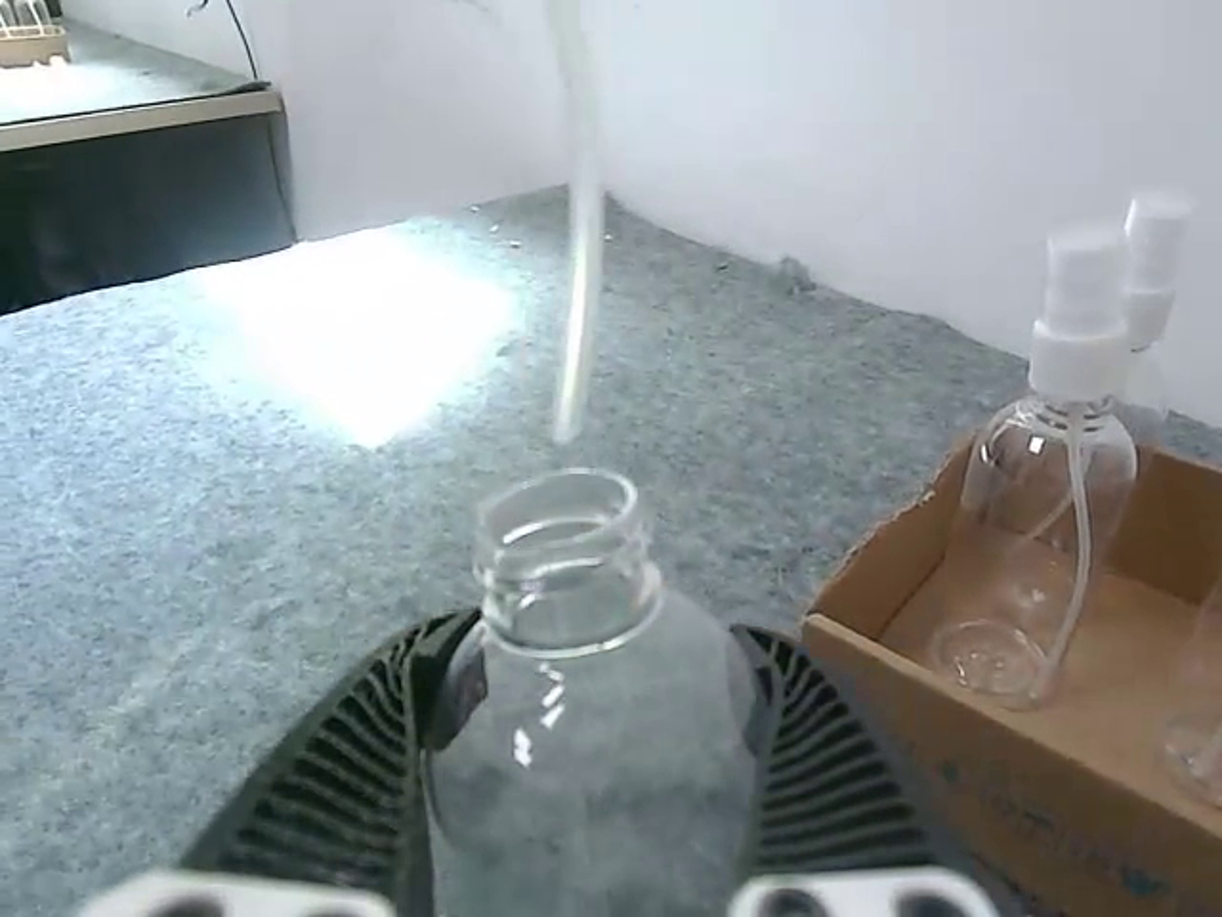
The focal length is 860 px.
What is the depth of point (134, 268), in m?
1.32
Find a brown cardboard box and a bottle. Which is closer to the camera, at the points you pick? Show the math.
Brown cardboard box: pixel (1062, 793), depth: about 23.2 cm
Bottle: pixel (566, 768), depth: about 10.2 cm
Depths: 10.2 < 23.2
Closer: bottle
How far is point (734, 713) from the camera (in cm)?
10.8
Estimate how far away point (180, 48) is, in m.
1.27
